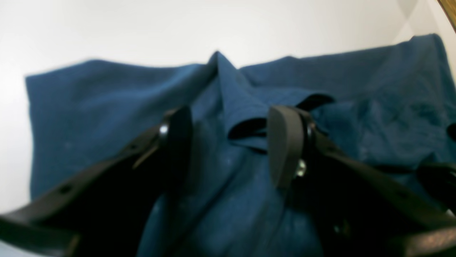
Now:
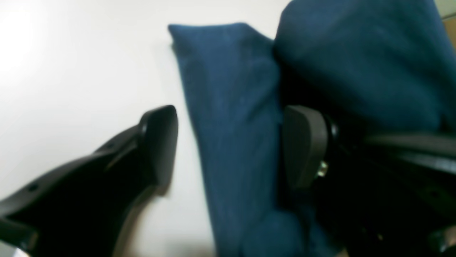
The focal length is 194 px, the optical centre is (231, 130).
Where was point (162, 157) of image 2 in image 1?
on the gripper
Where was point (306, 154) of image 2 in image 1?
on the gripper
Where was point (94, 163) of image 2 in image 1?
on the gripper
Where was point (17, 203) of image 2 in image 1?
on the gripper
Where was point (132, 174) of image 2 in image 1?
on the gripper
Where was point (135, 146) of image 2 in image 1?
on the gripper
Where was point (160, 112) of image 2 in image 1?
on the gripper
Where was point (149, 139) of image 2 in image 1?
on the gripper
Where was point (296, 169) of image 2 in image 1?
on the gripper
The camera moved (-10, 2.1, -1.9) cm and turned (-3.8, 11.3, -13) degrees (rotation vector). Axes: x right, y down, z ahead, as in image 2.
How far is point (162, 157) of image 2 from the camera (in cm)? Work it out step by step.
Same point in image 1: it moves with the camera, so can't triangulate
Depth ≈ 8.5 cm
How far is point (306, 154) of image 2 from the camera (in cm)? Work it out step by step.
Same point in image 1: it moves with the camera, so can't triangulate
Depth ≈ 7.9 cm
